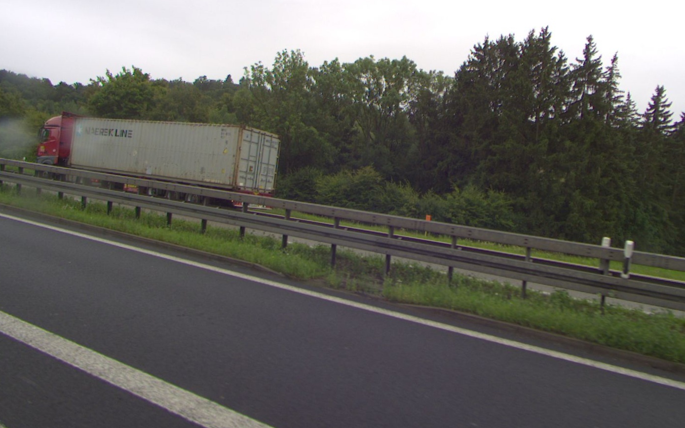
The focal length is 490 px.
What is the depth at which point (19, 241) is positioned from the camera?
9.39 metres

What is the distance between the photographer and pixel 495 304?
7565 millimetres

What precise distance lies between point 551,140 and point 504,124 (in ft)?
15.5

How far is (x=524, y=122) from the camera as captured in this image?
47.3 m

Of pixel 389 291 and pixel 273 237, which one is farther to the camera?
pixel 273 237

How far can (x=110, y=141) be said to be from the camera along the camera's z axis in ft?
81.7

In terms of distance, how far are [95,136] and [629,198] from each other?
42521 mm

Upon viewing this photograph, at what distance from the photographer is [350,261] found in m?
10.8

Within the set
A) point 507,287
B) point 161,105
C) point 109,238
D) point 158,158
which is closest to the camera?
point 507,287

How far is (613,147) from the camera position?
42102mm

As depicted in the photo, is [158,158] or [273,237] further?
[158,158]

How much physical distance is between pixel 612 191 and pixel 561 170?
519 cm

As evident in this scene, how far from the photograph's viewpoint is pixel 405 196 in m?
40.7

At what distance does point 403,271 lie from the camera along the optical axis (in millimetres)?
10195

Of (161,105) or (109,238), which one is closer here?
(109,238)

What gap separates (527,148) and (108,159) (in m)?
32.4

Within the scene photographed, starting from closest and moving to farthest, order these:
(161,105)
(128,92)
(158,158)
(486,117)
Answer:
(158,158) → (161,105) → (128,92) → (486,117)

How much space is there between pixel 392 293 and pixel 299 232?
119 inches

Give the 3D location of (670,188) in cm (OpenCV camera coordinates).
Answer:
(3090, -232, 4377)

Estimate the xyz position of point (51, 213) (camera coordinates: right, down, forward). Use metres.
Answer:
(-8.06, -0.03, 14.17)

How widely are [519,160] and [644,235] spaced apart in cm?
1485

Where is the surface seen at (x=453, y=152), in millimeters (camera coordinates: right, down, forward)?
(12639, -6746, 54183)

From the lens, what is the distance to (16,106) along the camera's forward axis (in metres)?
63.0
